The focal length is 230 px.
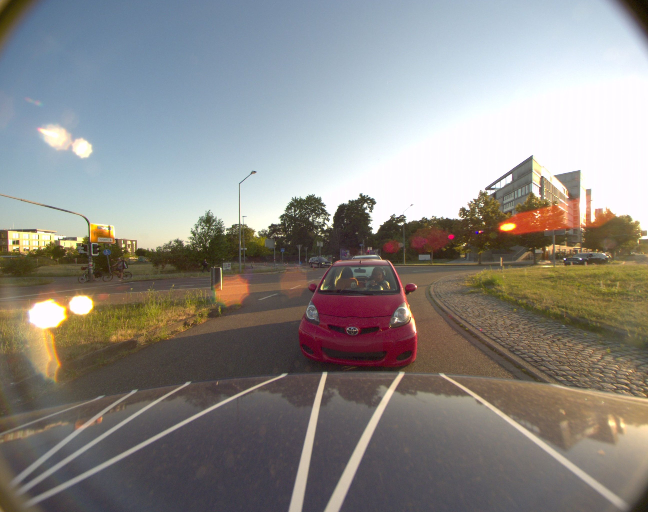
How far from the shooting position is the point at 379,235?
64733mm

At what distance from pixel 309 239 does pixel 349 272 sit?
62902 mm

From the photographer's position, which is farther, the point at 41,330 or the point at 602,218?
the point at 602,218

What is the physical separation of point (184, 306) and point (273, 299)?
3.09 metres

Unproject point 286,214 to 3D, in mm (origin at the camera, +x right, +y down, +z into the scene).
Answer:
(-11312, -13000, 67044)

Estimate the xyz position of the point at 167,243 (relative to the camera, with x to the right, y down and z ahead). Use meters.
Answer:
(-18.18, -1.69, 26.26)

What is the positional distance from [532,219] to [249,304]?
5091 cm

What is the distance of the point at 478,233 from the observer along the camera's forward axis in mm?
38382

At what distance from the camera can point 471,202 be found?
1689 inches

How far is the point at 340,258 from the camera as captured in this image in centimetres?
6080

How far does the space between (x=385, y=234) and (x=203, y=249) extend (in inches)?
2005

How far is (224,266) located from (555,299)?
31.2 metres

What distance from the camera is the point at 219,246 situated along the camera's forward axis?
2902 centimetres

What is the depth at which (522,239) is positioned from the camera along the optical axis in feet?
135

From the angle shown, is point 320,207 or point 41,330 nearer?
point 41,330

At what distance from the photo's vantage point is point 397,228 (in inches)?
2799

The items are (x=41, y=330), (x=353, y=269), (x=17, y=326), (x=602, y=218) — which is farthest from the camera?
(x=602, y=218)

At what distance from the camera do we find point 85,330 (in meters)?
4.81

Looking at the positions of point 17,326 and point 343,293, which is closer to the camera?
point 343,293

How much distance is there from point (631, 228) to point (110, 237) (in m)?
87.6

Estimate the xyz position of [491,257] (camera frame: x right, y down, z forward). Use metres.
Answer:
(44.27, -0.36, 60.72)

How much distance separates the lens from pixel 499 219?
3697 cm

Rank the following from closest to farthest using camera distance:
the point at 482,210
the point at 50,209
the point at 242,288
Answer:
the point at 242,288
the point at 50,209
the point at 482,210
